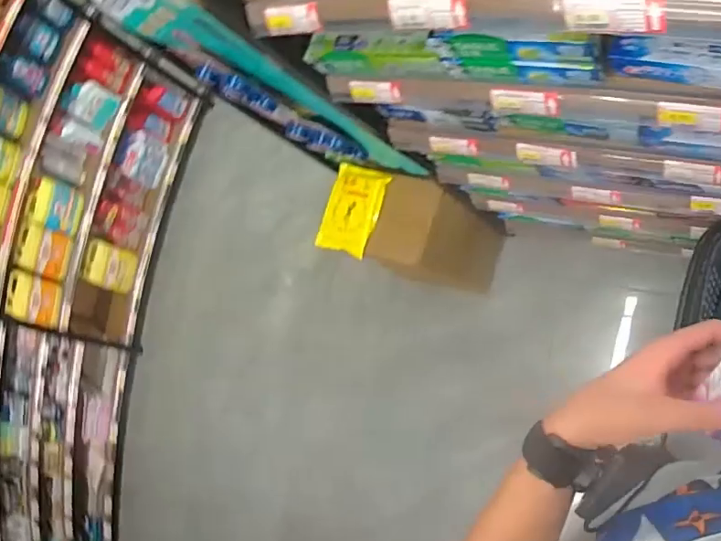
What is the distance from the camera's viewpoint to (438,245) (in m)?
1.350

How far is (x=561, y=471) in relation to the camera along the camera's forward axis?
384 millimetres

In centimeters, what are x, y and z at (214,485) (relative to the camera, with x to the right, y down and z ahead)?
(-68.4, 89.9, 222.6)

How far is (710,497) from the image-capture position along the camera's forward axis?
1.299ft

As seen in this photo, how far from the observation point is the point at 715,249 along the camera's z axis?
0.900 meters

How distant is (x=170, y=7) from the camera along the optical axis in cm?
79.7

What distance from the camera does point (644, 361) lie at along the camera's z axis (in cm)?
35.3

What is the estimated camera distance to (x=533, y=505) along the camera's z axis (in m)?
0.399

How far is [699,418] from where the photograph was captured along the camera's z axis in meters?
0.321

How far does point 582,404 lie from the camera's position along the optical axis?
1.226 ft
